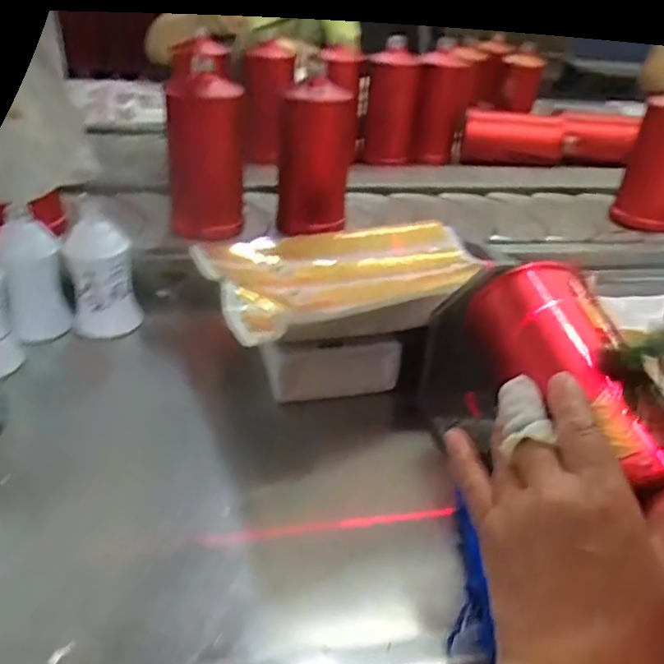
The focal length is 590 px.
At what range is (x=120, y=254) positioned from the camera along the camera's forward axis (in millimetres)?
545

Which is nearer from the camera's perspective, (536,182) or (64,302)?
(64,302)

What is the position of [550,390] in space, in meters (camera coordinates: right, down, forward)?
(0.117, 0.031, 0.316)

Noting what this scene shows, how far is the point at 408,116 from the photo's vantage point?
96.7 centimetres

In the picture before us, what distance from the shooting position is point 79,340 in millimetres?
552

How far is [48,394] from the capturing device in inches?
19.13

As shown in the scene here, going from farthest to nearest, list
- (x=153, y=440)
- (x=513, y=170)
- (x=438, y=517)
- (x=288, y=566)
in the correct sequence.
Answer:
(x=513, y=170) → (x=153, y=440) → (x=438, y=517) → (x=288, y=566)

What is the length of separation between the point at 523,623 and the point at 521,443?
82 millimetres

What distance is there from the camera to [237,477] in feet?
1.34

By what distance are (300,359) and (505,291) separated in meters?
0.17

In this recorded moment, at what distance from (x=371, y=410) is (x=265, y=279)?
16.7 centimetres

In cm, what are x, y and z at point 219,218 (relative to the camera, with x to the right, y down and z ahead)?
(-13.2, -13.4, 69.3)

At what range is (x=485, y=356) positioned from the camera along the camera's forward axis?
0.43 m

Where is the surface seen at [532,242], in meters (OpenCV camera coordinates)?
(0.250, -0.112, 0.735)

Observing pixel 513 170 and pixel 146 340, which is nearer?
pixel 146 340

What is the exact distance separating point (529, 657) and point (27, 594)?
0.857 ft

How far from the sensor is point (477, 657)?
30.7 cm

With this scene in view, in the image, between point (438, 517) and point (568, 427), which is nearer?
point (568, 427)

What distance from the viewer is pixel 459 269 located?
24.39 inches

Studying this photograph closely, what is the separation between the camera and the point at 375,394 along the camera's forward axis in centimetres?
49.3

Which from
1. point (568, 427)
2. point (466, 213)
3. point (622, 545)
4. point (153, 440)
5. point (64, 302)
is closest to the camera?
point (622, 545)

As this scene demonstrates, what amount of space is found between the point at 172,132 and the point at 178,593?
48.9 centimetres

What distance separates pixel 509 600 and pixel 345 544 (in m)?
0.13
